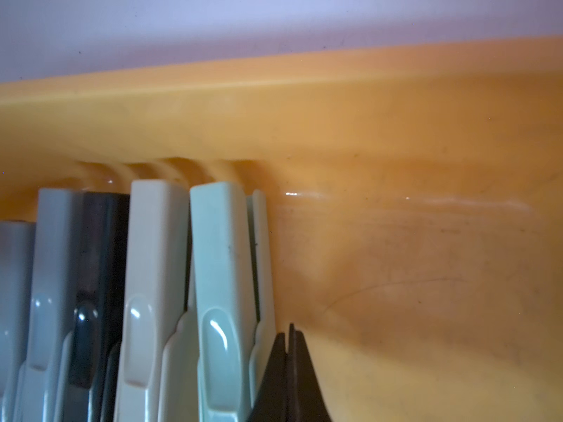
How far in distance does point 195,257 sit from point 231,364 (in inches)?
1.69

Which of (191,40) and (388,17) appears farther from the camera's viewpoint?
(191,40)

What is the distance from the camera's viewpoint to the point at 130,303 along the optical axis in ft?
0.357

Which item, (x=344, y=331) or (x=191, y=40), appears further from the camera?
(x=191, y=40)

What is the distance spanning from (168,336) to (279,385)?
0.062 metres

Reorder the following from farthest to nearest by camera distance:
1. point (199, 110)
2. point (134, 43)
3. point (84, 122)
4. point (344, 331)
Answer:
point (134, 43), point (344, 331), point (84, 122), point (199, 110)

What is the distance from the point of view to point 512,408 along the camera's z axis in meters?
0.097

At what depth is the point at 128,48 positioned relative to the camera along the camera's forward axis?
6.45 inches

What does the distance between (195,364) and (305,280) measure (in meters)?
0.063

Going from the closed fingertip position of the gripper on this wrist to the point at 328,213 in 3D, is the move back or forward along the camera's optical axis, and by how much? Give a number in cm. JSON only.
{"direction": "forward", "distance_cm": 2.5}

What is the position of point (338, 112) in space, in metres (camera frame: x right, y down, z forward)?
(0.015, -0.024, 0.062)

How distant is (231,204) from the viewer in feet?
0.330

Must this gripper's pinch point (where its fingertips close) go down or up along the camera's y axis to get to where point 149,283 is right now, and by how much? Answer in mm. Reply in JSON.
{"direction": "up", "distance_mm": 21}

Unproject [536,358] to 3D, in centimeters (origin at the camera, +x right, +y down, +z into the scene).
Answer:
(11.0, 6.0, 9.5)

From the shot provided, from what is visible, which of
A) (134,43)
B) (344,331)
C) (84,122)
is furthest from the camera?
(134,43)

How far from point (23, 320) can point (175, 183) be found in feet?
0.345

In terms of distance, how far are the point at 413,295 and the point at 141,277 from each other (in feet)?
0.410

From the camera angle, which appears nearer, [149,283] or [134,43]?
[149,283]

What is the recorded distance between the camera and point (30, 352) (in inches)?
4.88

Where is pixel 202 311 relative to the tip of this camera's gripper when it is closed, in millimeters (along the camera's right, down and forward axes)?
(-39, -12, 6)

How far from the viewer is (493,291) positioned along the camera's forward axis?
0.101 meters

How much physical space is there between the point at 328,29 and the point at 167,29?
10.3cm

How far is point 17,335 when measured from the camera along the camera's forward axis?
0.416ft

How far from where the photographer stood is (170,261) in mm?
109

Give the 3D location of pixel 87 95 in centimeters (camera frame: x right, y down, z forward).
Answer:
(-5.7, -3.2, 7.3)

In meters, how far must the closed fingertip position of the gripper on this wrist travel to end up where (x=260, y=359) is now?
0.016

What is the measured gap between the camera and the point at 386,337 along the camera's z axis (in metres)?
0.112
